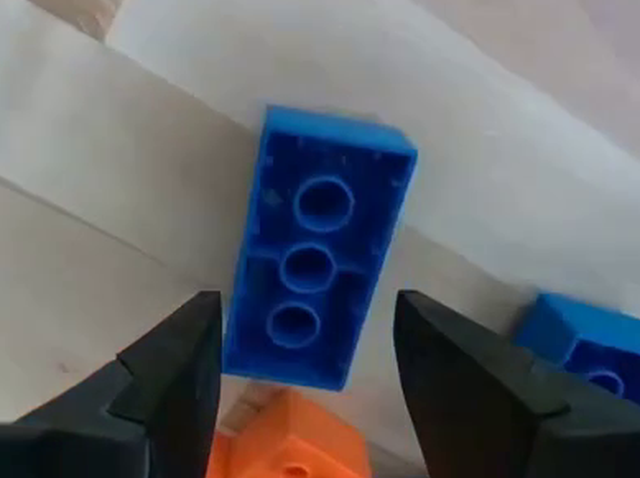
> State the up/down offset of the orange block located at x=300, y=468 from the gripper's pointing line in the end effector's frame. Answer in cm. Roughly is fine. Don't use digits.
six centimetres down
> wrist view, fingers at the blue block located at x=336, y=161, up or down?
up
